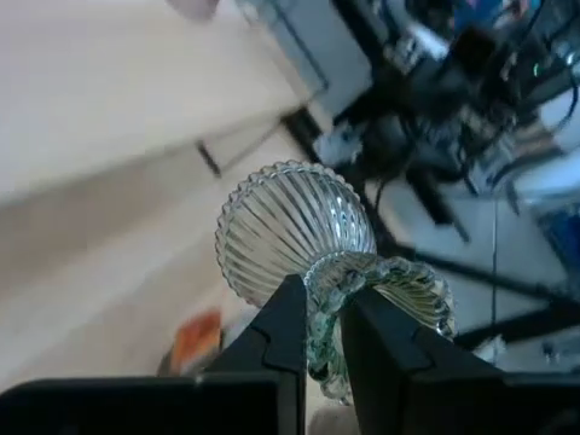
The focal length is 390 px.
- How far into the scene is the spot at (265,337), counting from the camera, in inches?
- Estimated at 2.8 inches.
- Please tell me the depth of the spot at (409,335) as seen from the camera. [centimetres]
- The camera is 7.1 centimetres from the spot at (409,335).
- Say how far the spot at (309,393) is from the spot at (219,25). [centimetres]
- I get 38.7 centimetres.
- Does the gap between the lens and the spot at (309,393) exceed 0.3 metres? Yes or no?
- Yes
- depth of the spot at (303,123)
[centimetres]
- Approximately 69.9 centimetres.
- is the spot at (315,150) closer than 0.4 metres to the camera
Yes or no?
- No
